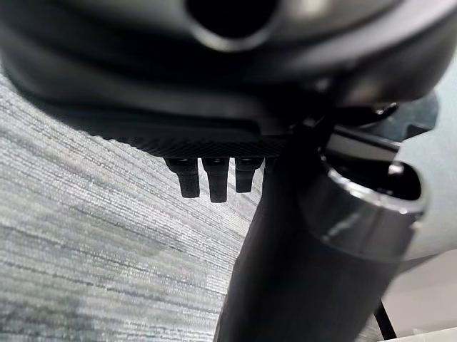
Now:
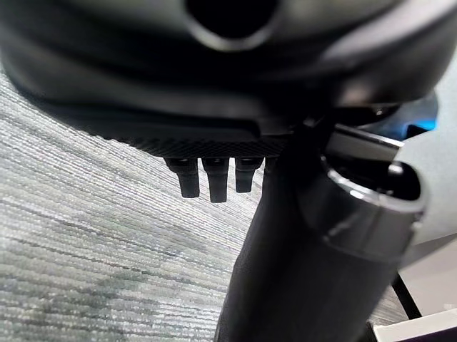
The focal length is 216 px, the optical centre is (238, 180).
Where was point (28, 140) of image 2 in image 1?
out of view
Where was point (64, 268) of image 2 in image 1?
[22, 284]
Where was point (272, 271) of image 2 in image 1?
on the gripper
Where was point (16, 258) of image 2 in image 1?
out of view
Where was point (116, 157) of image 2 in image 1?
[91, 163]
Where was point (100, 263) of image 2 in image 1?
[61, 279]
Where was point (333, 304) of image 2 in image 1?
on the gripper
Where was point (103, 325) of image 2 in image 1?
out of view
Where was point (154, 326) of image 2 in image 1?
out of view
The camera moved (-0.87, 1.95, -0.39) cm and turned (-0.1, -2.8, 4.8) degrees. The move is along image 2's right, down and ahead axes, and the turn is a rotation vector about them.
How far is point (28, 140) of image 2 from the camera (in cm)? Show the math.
Same point in image 1: out of view, so can't triangulate
Depth by eye ≈ 18.4 cm
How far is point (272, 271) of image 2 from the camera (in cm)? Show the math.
Same point in image 1: it moves with the camera, so can't triangulate
Depth by eye ≈ 6.1 cm
